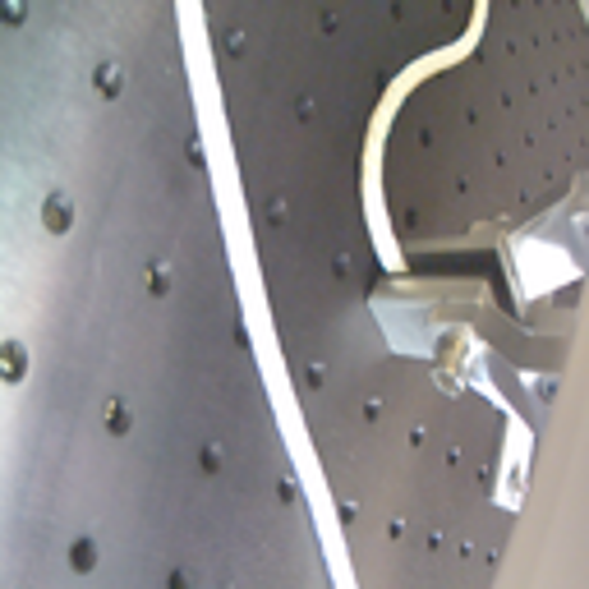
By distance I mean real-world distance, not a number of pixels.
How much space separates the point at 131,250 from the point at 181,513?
0.147 feet

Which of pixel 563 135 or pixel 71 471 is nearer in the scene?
pixel 71 471

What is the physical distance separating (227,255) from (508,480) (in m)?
0.147

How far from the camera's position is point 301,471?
0.391 ft

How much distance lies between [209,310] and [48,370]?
0.122 feet

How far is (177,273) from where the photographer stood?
0.103 m

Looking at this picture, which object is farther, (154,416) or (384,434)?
(384,434)

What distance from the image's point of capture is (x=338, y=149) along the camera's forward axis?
0.434 ft

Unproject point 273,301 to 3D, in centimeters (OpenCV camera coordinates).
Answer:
(-0.4, 0.1, 11.9)

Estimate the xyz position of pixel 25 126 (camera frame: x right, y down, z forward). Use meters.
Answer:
(-0.052, -0.024, 0.083)

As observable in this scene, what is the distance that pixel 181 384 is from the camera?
10.3cm

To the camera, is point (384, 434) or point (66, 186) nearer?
point (66, 186)

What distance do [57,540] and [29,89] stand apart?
0.068 meters

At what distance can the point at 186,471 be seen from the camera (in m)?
0.103

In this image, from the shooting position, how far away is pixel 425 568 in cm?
15.4

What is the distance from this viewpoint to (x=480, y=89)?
7.10 inches

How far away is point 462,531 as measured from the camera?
0.168 metres

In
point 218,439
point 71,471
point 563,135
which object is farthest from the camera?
point 563,135

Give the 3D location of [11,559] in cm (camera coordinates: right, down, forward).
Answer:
(-5.5, 3.9, 8.0)

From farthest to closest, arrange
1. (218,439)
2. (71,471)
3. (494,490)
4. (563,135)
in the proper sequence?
(563,135)
(494,490)
(218,439)
(71,471)

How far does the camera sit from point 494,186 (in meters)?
0.184

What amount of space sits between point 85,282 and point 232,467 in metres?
0.047
